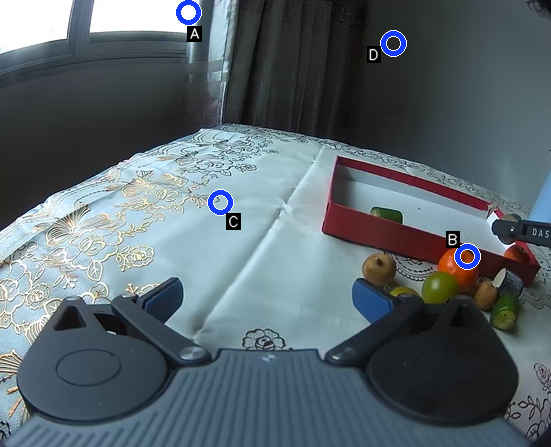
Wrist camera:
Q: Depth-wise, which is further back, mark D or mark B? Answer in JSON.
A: {"estimate": "mark D"}
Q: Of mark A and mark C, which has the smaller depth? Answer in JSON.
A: {"estimate": "mark C"}
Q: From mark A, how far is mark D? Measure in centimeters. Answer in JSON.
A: {"estimate_cm": 97.8}
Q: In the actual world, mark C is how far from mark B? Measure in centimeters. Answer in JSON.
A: {"estimate_cm": 26.8}
